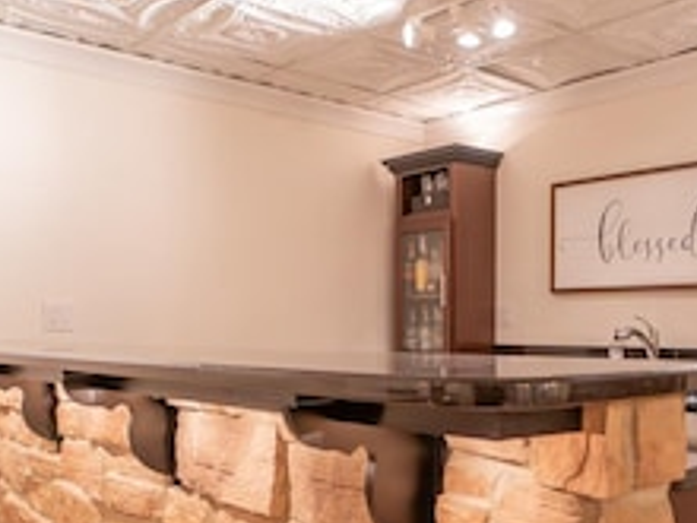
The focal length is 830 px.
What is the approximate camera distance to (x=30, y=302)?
3697 mm

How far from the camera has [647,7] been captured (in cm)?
319

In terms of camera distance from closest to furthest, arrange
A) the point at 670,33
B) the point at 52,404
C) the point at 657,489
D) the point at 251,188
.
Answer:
the point at 657,489, the point at 52,404, the point at 670,33, the point at 251,188

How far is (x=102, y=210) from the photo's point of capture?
3.93 metres

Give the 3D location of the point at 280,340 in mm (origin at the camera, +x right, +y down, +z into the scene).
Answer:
(-345, 442, 4492)

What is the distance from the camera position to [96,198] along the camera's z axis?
3917 mm

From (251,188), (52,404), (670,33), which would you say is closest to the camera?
(52,404)

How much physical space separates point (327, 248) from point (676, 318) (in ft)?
6.26

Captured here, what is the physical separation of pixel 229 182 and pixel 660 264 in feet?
7.07

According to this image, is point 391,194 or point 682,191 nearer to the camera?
point 682,191

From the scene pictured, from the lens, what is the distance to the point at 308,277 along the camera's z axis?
4590 millimetres

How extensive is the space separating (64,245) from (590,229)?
2483 millimetres

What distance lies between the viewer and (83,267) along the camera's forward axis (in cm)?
386

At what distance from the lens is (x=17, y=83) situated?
373 cm

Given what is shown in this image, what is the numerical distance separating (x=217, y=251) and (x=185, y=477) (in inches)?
102

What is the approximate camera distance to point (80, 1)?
337 centimetres

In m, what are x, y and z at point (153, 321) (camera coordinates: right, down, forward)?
(-0.90, 0.30, 4.05)

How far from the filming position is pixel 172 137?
4155 millimetres

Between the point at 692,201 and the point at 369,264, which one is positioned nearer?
the point at 692,201

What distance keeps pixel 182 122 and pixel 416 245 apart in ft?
4.75

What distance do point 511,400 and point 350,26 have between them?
2873 mm

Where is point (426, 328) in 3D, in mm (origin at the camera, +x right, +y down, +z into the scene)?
(458, 391, 4678)

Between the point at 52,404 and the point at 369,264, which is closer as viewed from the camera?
the point at 52,404
